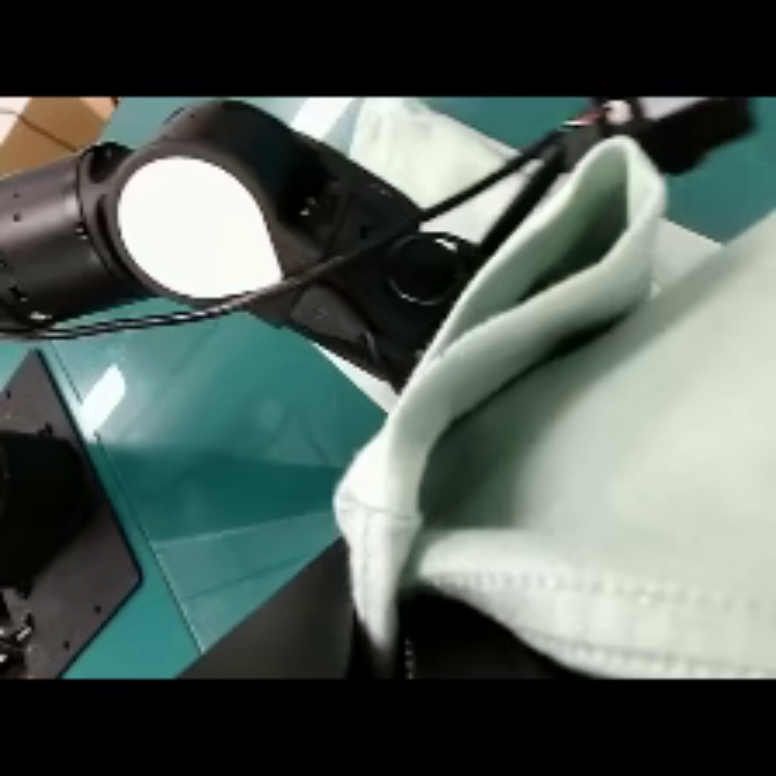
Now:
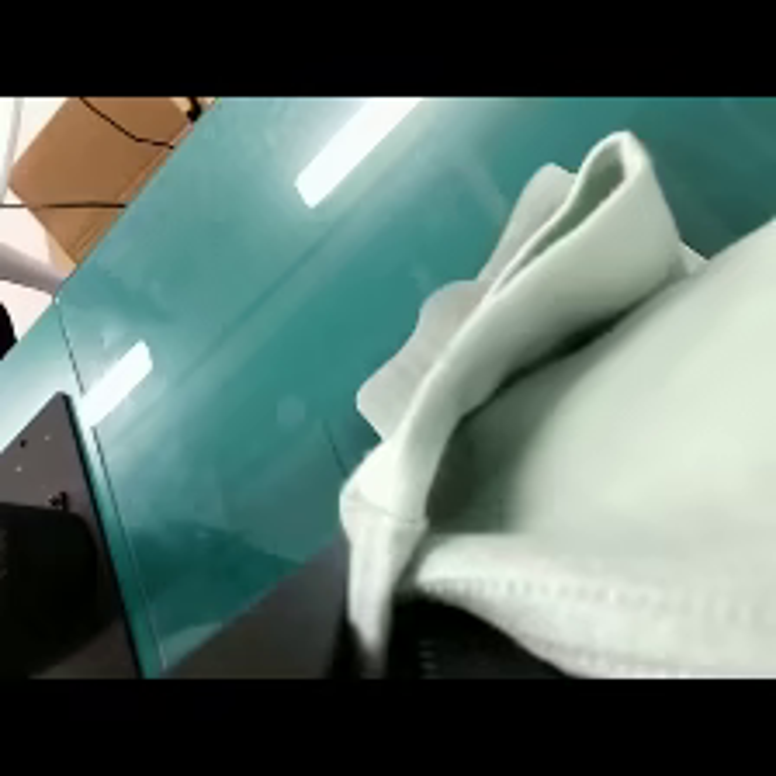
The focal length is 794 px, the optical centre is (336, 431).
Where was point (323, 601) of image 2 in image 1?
on the gripper
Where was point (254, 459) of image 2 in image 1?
[194, 359]
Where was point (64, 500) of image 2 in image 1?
[48, 429]
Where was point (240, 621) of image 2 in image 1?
on the gripper
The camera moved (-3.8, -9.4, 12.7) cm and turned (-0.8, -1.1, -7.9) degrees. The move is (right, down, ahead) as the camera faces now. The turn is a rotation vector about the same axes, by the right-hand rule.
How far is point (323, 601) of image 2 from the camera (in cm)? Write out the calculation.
In image 1: it moves with the camera, so can't triangulate
Depth ≈ 13.0 cm
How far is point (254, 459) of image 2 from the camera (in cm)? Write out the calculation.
In image 1: (194, 359)
Lens distortion: small
With the camera's turn undone = (194, 359) rotated by (0.8, 1.1, 7.9) degrees = (221, 330)
Parallax in y = 330 − 459 = -129 px
Pixels from centre = 330 − 431 = -101 px
Depth = (focal length × move down − pixels from centre × move ahead) ÷ parallax = (794 × (-9.4) − (-101) × 12.7) ÷ (-129) = (-7463.6 − (-1282.7)) ÷ (-129) = -6180.9 ÷ (-129) = 47.9 cm
